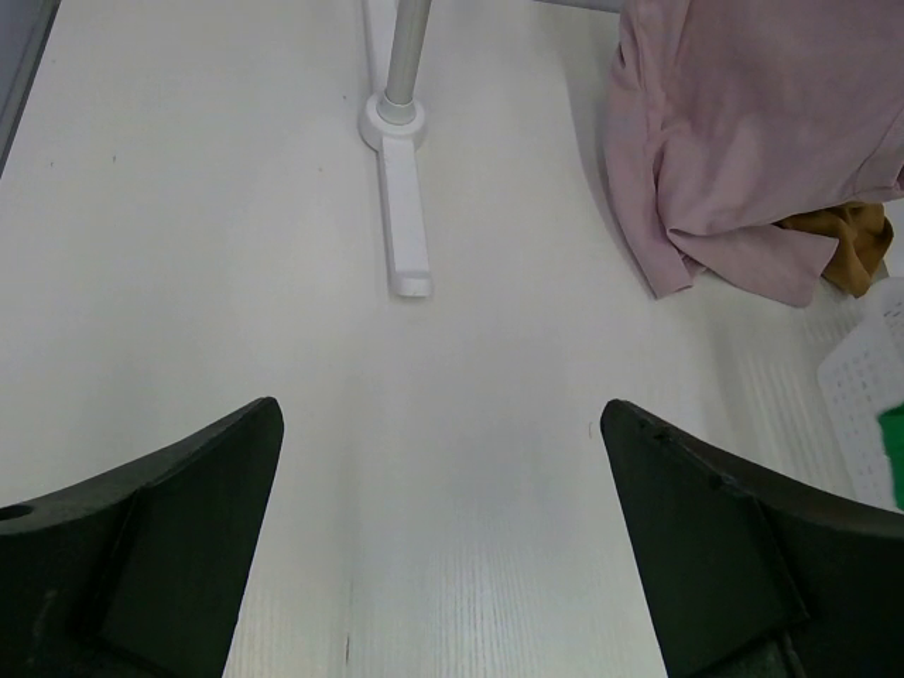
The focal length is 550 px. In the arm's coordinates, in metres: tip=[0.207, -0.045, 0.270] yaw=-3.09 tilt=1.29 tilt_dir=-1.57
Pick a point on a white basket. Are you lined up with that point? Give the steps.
White basket: pixel (862, 375)
Where the gripper would land if lowered straight down: (381, 522)
Error right in the picture ≈ 0.362 m
Error up in the picture ≈ 0.112 m
Picture right, in the arm's axes = (cos(yaw), sin(yaw)) = (cos(-3.09), sin(-3.09)) = (-0.999, -0.052)
Picture up, in the arm's axes = (-sin(yaw), cos(yaw)) = (0.052, -0.999)
Move = error right × picture right + error up × picture up = 0.362 × (-0.999, -0.052) + 0.112 × (0.052, -0.999) = (-0.356, -0.131) m
Goal = tip + move = (0.207, -0.045) + (-0.356, -0.131) = (-0.149, -0.176) m
Distance to move = √((-0.356)² + (-0.131)²) = 0.379 m
Lined up (within 0.02 m)? 0.379 ≥ 0.02, so no
